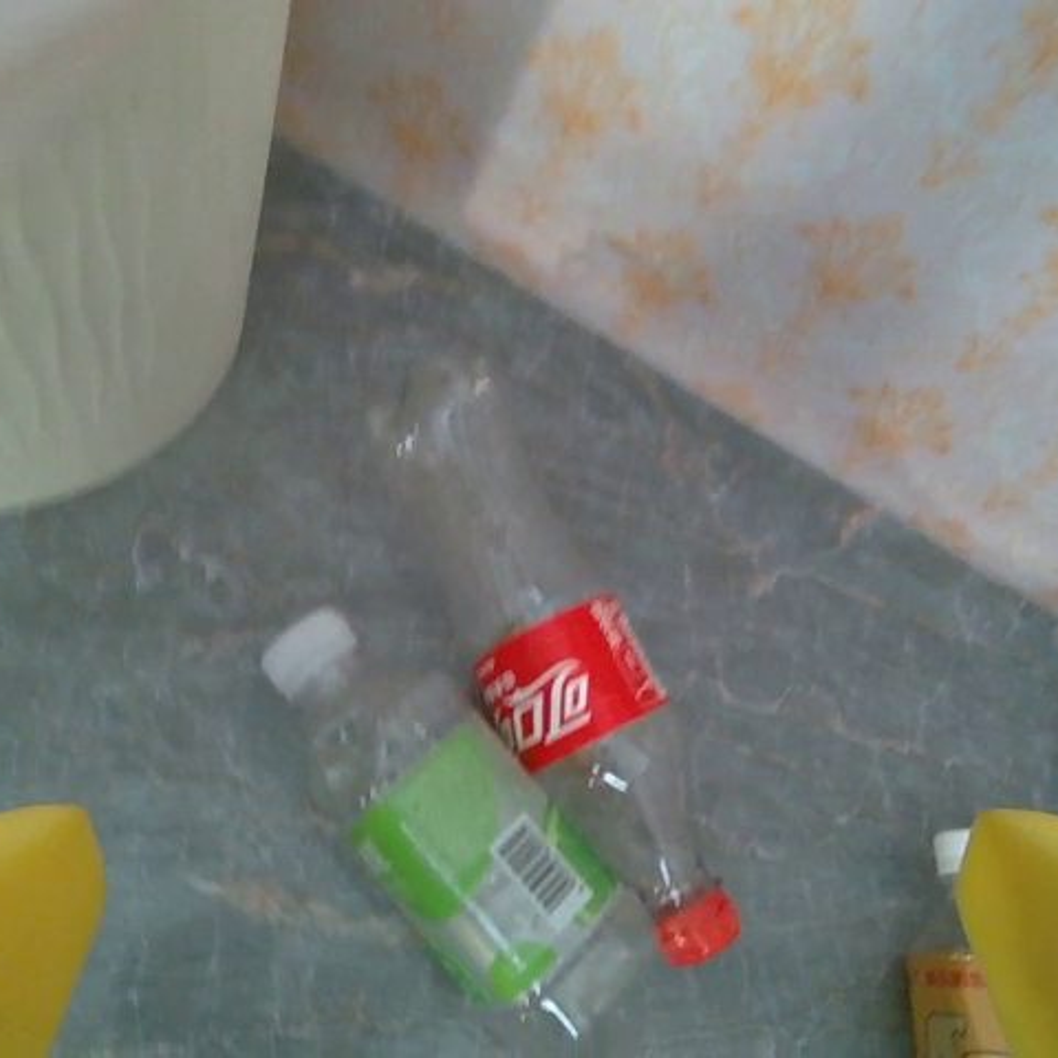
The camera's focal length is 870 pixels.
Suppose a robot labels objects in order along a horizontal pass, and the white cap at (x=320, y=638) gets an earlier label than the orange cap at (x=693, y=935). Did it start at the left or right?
Left
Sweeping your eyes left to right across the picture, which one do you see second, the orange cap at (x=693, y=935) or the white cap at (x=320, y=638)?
The orange cap
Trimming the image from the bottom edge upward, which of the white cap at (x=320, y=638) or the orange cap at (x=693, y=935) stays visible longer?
The white cap
